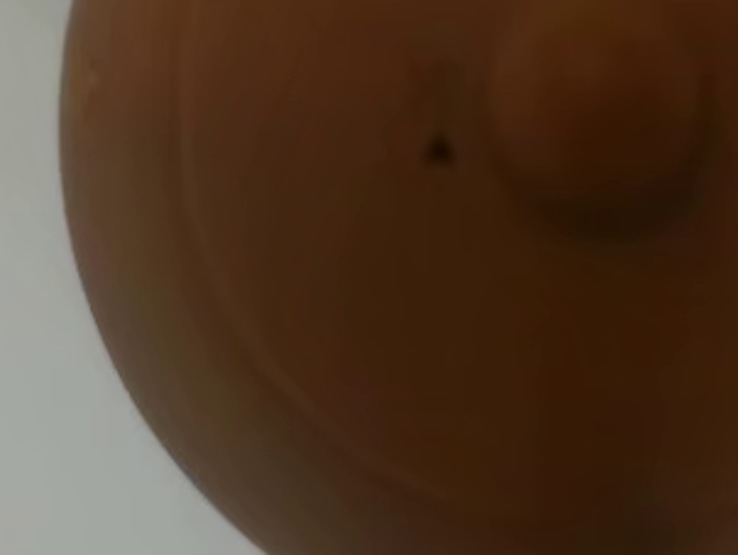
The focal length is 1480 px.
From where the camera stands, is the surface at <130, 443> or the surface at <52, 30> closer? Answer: surface at <52, 30>
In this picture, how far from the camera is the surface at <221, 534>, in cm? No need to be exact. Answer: 37
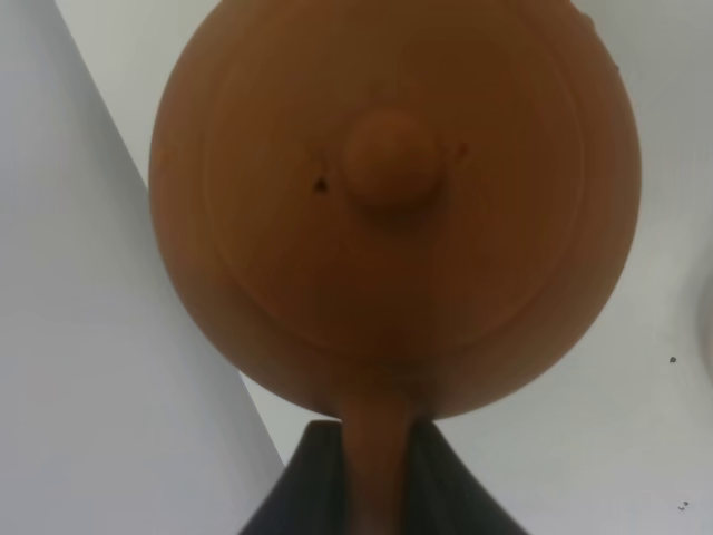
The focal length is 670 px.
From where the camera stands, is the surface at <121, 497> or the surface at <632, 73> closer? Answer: surface at <632, 73>
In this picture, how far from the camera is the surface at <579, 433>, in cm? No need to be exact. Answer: 24
